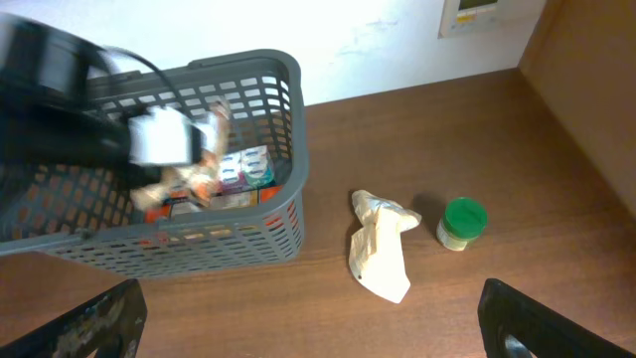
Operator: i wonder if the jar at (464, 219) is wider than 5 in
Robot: no
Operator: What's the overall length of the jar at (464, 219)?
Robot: 4 in
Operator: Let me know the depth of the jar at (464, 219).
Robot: 21 in
